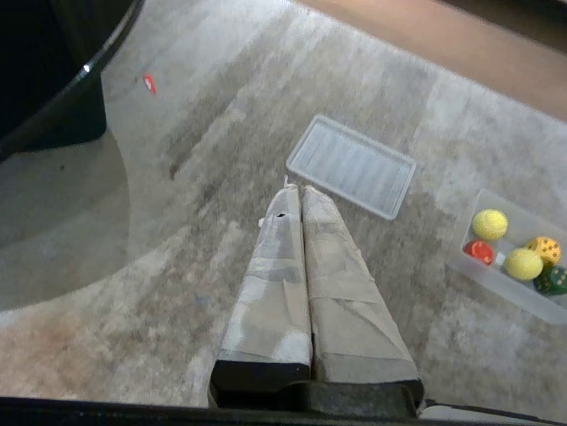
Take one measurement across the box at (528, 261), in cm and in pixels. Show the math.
True span ~ 18.8 cm
Edge pixels: (509, 300), (549, 223)
Span in pixels = sqrt((549 - 509)**2 + (300 - 223)**2) = 87 px
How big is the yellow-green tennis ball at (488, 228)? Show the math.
True span ~ 6.6 cm
Edge pixels: (487, 240), (492, 209)
Span in pixels = sqrt((492 - 487)**2 + (240 - 209)**2) = 31 px
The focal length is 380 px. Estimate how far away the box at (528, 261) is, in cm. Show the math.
Distance from the camera = focal length * true span / span in pixels = 380 * 18.8 / 87 = 82.1 cm
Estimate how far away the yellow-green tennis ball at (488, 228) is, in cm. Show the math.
Distance from the camera = focal length * true span / span in pixels = 380 * 6.6 / 31 = 80.9 cm
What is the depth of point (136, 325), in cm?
69.1
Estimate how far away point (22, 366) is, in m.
0.64
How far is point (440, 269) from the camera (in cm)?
80.9
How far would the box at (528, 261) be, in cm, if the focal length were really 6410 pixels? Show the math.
Distance from the camera = focal length * true span / span in pixels = 6410 * 18.8 / 87 = 1385.1 cm
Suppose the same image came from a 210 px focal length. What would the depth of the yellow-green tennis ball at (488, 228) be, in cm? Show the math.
Distance from the camera = focal length * true span / span in pixels = 210 * 6.6 / 31 = 44.7 cm
